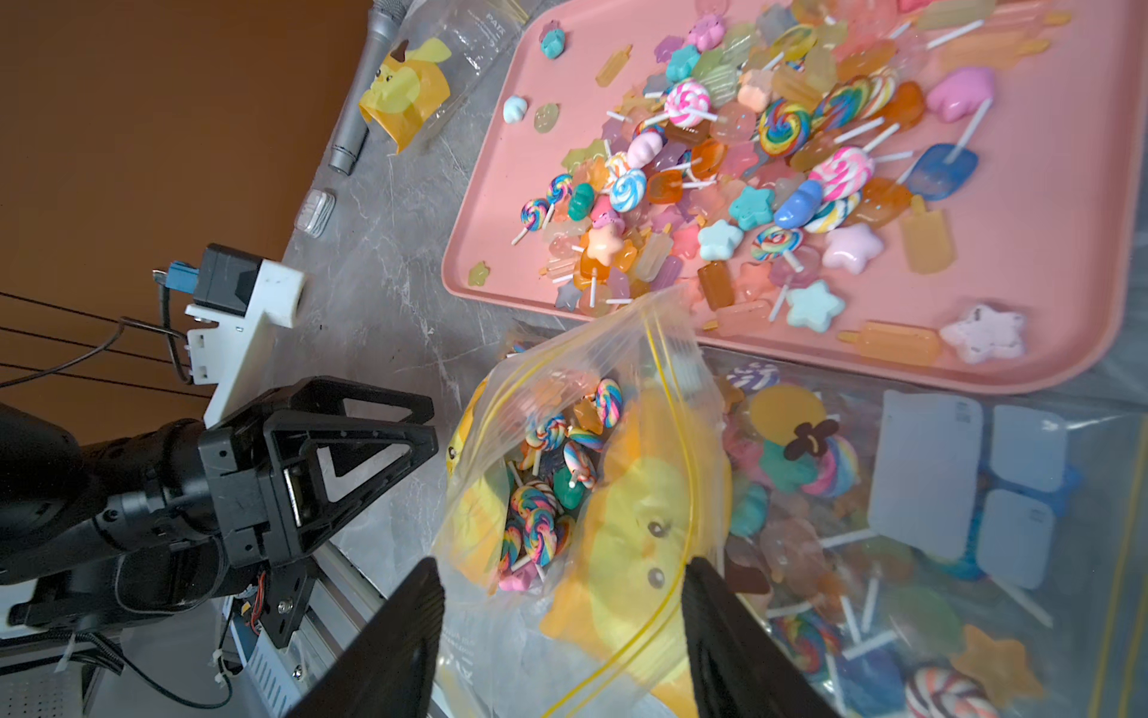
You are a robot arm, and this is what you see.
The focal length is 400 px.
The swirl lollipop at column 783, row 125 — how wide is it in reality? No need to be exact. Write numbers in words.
Twenty-six millimetres
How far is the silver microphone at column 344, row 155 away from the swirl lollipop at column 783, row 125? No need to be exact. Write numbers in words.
Five hundred thirty-five millimetres
